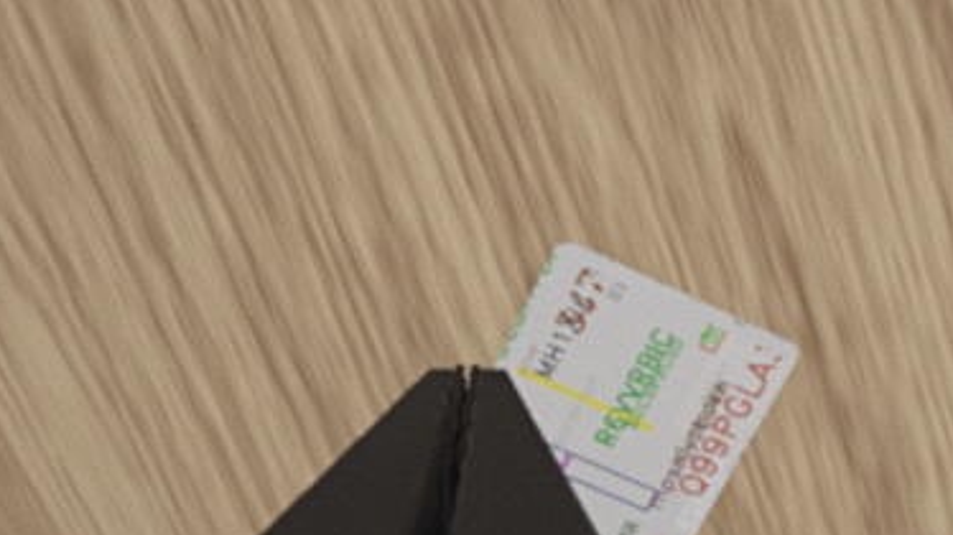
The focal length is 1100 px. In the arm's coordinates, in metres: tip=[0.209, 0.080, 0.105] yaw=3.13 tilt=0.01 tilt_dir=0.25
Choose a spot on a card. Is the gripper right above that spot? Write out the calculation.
Card: at (640, 401)
Spot straight below the gripper: (500, 218)
Offset right in the picture ≈ 0.027 m
Offset up in the picture ≈ -0.039 m
Picture right, in the arm's axes = (cos(yaw), sin(yaw)) = (cos(3.13), sin(3.13)) = (-1.000, 0.012)
Picture up, in the arm's axes = (-sin(yaw), cos(yaw)) = (-0.012, -1.000)
Move = offset right × picture right + offset up × picture up = 0.027 × (-1.000, 0.012) + (-0.039) × (-0.012, -1.000) = (-0.027, 0.039) m
Goal = tip + move = (0.209, 0.080) + (-0.027, 0.039) = (0.182, 0.119) m
Distance to move = √((-0.027)² + 0.039²) = 0.047 m
Lined up (within 0.02 m)? 0.047 ≥ 0.02, so no
